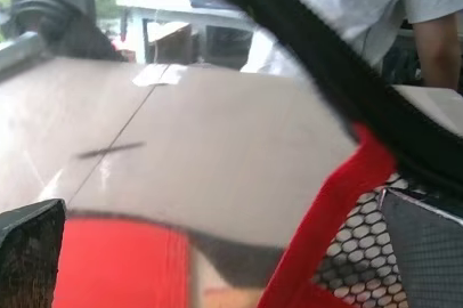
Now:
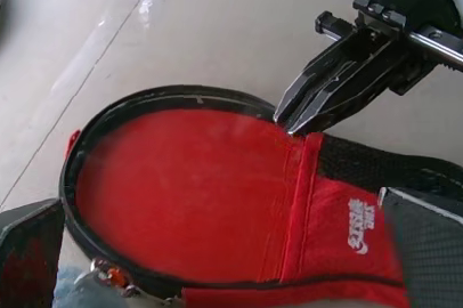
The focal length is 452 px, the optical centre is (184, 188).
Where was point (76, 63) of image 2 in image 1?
out of view
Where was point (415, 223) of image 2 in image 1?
on the gripper
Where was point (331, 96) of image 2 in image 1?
out of view
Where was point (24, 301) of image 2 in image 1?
on the gripper
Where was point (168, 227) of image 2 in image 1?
out of view
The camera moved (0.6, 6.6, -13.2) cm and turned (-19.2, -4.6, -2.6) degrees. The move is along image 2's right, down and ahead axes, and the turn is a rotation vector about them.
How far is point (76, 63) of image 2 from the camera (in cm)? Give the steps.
Match in image 1: out of view, so can't triangulate
Estimated depth ~ 37.2 cm
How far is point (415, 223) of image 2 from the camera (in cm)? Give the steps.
Match in image 1: it moves with the camera, so can't triangulate
Estimated depth ~ 8.8 cm
